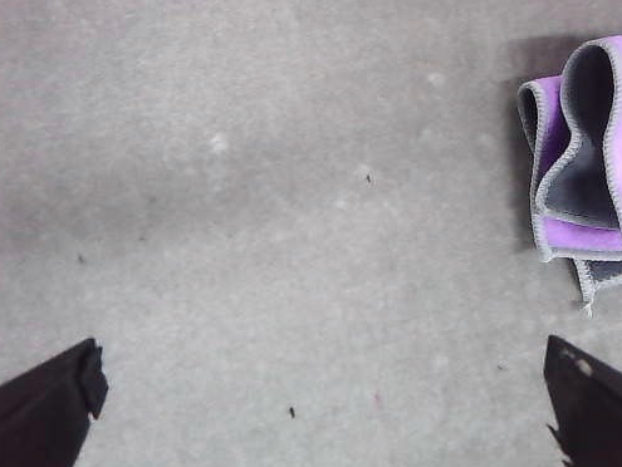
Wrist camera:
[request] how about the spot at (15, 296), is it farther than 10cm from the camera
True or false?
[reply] true
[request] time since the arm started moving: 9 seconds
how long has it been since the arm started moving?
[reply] it's been 9 seconds since the arm started moving.
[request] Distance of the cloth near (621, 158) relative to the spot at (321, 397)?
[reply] ~19.6cm
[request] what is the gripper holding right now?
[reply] nothing
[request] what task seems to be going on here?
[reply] maybe picking up or folding a cloth
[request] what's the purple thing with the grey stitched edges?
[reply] it looks like a folded cloth.
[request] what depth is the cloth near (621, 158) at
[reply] ~29.1cm
